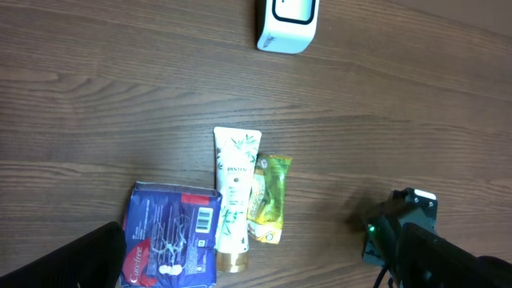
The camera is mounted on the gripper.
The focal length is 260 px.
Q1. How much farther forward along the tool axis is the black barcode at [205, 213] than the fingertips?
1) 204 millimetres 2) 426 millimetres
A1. 1

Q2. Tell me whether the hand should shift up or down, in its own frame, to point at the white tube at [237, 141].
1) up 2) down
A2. 2

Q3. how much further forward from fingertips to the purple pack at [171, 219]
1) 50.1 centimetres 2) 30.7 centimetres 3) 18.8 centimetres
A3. 3

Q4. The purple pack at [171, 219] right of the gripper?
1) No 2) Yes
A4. 1

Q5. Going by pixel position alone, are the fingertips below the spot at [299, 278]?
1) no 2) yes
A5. 1

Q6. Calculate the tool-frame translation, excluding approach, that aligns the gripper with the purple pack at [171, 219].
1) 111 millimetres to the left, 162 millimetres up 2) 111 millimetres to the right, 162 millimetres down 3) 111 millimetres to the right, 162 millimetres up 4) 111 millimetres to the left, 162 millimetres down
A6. 4

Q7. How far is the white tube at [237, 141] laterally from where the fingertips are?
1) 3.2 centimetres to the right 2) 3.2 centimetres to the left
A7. 2

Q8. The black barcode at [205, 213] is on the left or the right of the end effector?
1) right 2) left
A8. 2

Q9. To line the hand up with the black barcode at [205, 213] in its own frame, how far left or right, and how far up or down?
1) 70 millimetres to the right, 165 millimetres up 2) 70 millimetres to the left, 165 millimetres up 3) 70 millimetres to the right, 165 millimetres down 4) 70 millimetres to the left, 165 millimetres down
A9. 4

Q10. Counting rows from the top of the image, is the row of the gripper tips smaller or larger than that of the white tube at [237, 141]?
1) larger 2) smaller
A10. 1

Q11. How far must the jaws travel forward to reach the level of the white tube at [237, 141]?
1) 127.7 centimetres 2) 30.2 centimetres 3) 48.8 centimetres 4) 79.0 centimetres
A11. 2

